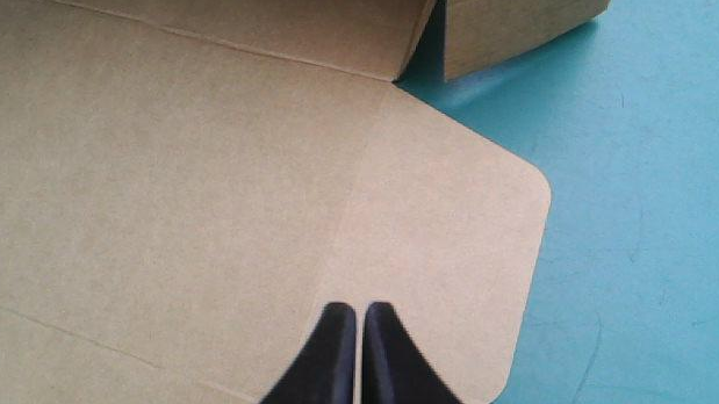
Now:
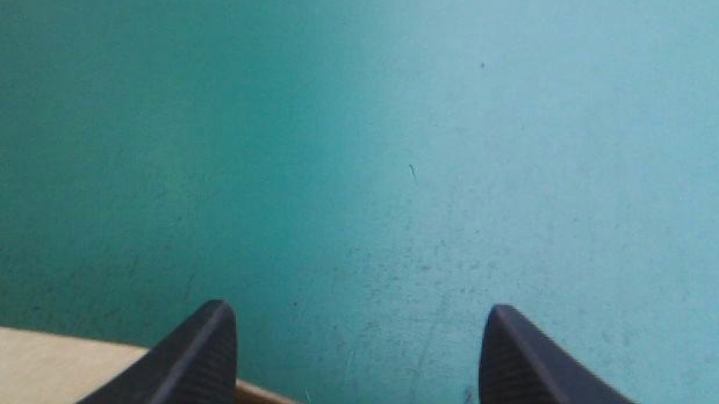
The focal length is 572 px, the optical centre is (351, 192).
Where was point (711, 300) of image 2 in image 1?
out of view
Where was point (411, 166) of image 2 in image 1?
out of view
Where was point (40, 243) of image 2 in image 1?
out of view
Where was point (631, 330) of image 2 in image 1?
out of view
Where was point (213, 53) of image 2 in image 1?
out of view
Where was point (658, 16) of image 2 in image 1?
out of view
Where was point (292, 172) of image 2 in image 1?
out of view
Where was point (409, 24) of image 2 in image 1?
out of view
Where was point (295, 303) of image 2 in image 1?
out of view
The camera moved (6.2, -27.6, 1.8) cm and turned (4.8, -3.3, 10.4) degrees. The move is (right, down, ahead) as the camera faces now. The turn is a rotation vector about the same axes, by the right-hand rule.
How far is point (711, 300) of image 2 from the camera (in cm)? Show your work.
Same point in image 1: out of view, so can't triangulate
Depth: about 32.0 cm
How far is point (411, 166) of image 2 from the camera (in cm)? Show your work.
Same point in image 1: out of view, so can't triangulate
Depth: about 39.5 cm
